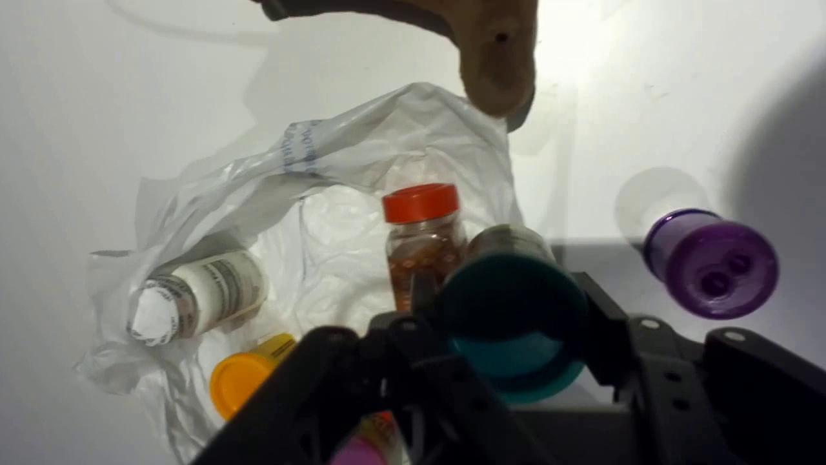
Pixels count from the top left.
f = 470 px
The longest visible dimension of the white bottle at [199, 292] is 8.3 cm.
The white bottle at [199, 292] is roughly 4.3 cm across.
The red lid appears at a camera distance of 25.8 cm.
